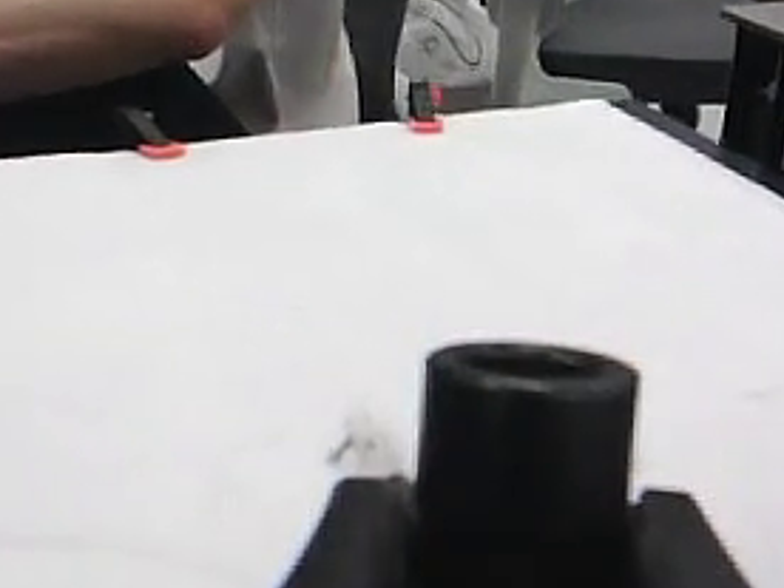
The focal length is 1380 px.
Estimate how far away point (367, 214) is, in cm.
63.8
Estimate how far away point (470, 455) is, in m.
0.11
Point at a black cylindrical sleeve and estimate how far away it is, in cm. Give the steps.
Location: (526, 430)
Opposite edges: (408, 568), (626, 583)
Size in pixels = √((626 − 408)² + (583 − 568)²) = 219 px
Real size ≈ 1.6 cm
Distance = focal length × real size ÷ size in pixels = 1380 × 1.6 ÷ 219 = 10.1 cm
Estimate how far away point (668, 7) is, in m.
2.34
